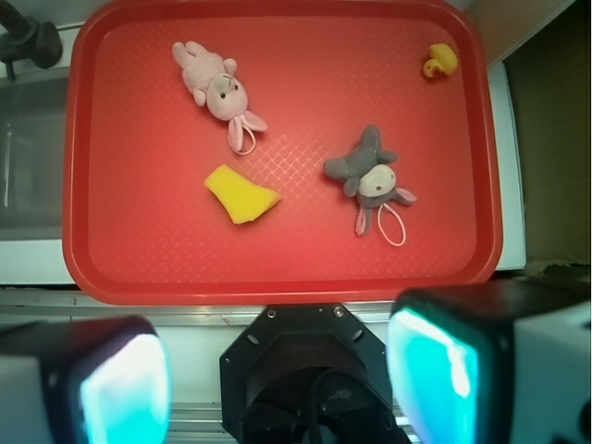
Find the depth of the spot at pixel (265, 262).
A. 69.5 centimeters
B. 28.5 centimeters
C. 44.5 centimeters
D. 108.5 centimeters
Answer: B
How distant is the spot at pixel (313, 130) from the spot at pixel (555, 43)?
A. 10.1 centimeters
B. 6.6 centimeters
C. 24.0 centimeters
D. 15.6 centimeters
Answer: C
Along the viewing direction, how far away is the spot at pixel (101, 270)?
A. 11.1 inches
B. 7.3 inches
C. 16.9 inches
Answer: A
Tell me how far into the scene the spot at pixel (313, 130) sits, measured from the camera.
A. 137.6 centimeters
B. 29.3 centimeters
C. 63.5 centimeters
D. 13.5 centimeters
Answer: B
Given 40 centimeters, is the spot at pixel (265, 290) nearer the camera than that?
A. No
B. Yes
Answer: B
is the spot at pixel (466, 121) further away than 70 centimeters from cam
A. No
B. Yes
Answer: A
